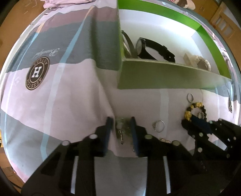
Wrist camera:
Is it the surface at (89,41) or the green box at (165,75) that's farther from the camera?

the surface at (89,41)

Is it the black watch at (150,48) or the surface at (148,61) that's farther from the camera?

the black watch at (150,48)

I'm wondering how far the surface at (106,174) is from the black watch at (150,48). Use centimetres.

24.0 centimetres

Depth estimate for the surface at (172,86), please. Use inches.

5.4 inches

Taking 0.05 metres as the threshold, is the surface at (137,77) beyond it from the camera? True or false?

true

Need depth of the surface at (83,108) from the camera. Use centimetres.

12.4 centimetres

